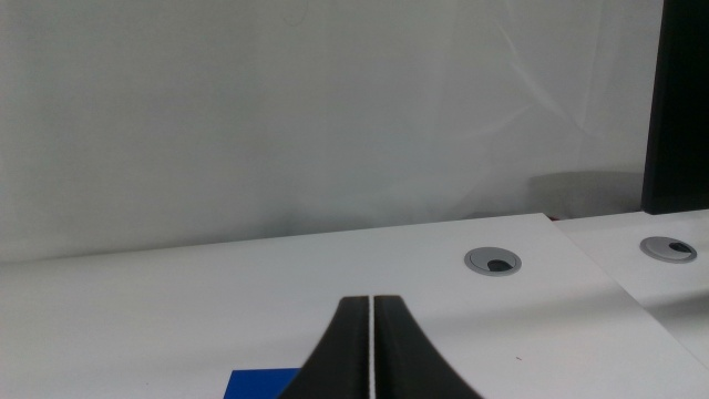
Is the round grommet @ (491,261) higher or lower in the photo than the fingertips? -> In the photo, the round grommet @ (491,261) appears higher than the fingertips.
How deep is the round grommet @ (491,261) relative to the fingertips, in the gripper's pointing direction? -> Something like 37.5 cm.
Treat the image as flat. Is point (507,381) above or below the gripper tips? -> In the image, point (507,381) is below the gripper tips.
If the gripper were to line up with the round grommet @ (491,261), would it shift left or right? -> right
